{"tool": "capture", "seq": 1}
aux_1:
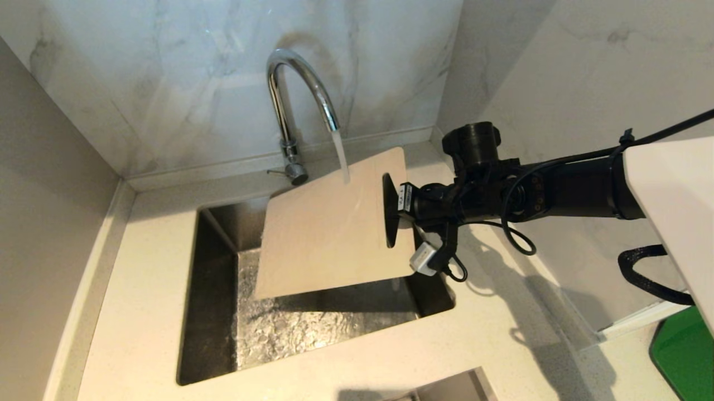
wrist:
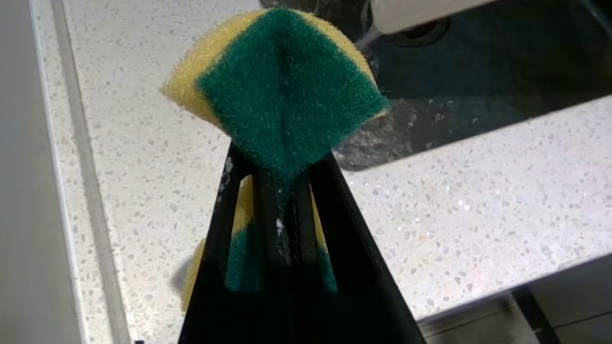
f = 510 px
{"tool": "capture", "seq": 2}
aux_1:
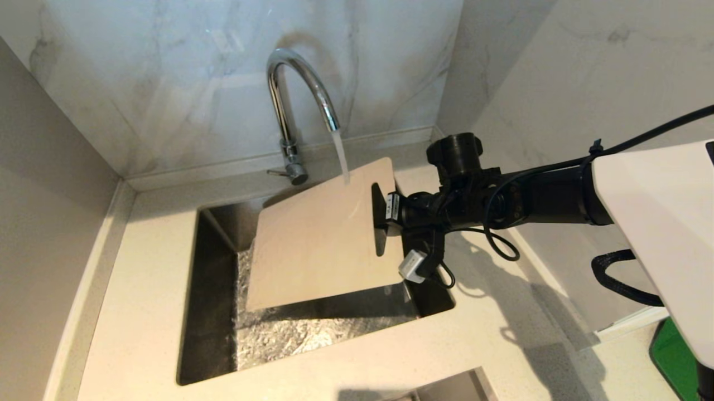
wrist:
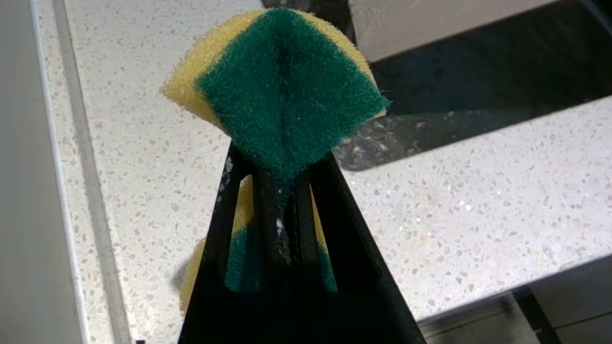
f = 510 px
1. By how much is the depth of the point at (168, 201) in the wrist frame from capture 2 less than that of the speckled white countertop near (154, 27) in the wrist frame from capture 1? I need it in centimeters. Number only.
6.5
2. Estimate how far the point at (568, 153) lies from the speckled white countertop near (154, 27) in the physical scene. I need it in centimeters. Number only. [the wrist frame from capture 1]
31.4
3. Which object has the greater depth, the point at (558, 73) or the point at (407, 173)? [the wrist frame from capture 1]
point at (558, 73)
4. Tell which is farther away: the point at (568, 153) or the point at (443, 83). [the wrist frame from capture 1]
point at (443, 83)
